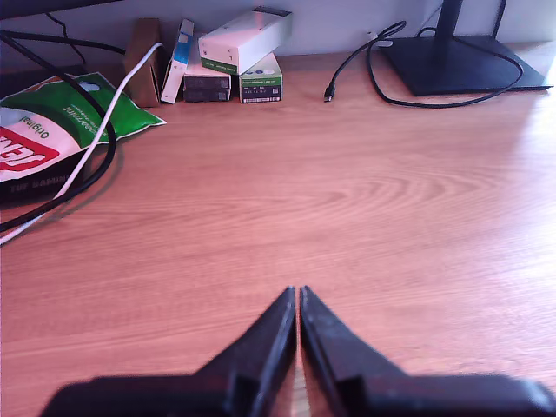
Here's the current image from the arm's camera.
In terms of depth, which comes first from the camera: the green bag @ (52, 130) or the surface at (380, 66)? The green bag @ (52, 130).
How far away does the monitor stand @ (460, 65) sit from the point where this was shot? 51.7 cm.
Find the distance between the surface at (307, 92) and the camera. 48.0 cm.
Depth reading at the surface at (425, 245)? 29.2 cm.
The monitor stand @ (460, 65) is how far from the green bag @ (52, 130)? 48.6 cm.
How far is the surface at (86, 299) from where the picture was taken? 25.6 cm.
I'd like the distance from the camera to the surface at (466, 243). 29.2 cm.
